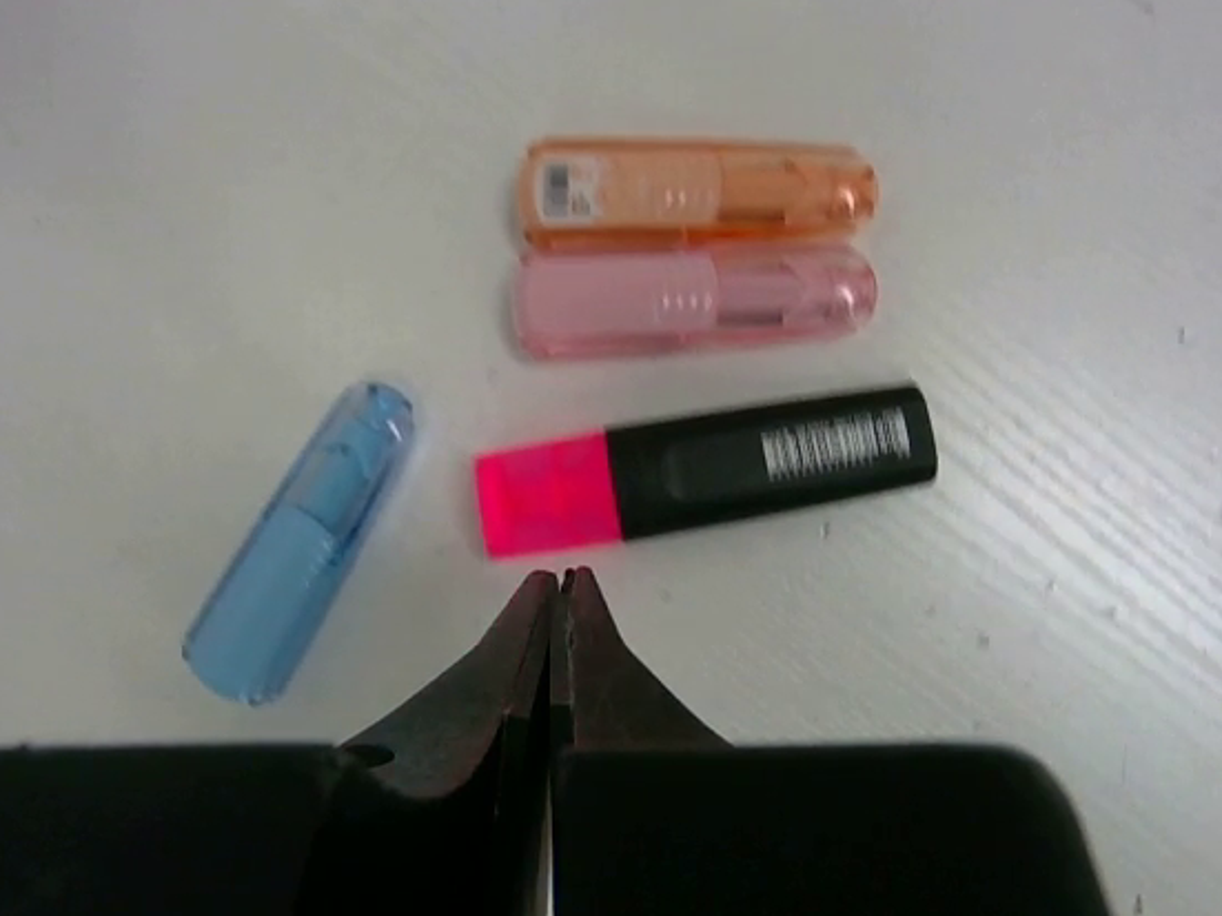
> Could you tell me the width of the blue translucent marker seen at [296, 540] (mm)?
About 25mm.
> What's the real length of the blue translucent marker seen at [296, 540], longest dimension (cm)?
About 8.5cm.
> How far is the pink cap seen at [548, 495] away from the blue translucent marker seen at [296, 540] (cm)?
About 6.4cm.
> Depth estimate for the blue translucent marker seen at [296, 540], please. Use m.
About 0.214m.
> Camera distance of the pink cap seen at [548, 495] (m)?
About 0.204m.
